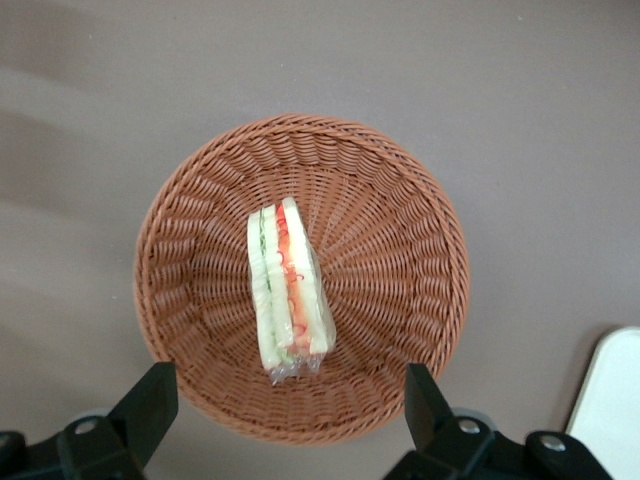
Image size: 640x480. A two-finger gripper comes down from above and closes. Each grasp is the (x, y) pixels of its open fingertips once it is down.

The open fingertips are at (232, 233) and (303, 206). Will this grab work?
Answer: No

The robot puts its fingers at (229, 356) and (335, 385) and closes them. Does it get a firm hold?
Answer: No

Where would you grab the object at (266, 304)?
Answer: [[247, 316], [331, 299]]

